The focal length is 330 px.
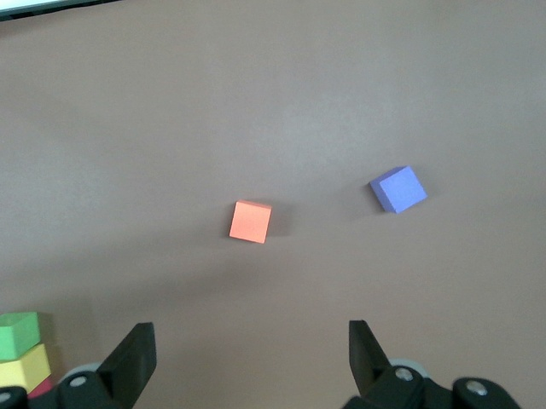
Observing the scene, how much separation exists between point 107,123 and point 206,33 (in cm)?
23.6

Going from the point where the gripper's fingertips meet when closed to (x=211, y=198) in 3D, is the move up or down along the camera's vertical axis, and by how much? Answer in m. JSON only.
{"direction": "up", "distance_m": 0.074}

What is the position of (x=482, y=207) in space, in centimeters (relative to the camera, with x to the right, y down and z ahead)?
(38.5, 0.3, 60.9)

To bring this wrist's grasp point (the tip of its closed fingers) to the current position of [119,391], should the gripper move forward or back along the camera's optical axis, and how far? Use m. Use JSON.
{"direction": "back", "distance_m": 0.049}

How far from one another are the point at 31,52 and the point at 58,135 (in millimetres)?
150

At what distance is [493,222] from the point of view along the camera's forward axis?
61.2 cm

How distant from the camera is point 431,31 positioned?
57.5cm

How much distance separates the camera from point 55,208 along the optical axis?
1.982 ft

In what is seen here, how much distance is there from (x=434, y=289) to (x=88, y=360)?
0.683 meters

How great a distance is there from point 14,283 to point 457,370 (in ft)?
2.854

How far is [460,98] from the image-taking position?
0.588m

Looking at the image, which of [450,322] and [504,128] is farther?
[450,322]

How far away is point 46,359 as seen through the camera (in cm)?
61.5

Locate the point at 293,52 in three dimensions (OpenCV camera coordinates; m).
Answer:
(0.033, -0.271, 0.579)

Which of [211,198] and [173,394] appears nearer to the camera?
[211,198]

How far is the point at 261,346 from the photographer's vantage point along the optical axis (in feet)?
2.088

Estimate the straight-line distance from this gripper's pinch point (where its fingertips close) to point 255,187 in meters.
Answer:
0.450

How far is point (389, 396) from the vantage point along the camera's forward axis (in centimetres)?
9.4

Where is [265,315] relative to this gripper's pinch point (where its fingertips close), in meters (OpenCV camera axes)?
(-0.007, 0.150, 0.466)

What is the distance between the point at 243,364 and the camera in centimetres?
64.0

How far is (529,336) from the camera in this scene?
25.06 inches

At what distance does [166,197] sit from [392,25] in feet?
1.659

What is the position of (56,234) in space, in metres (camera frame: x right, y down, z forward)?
(-0.407, 0.054, 0.609)

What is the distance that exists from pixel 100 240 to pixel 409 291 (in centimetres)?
59.0

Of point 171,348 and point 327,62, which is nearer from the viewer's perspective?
point 327,62
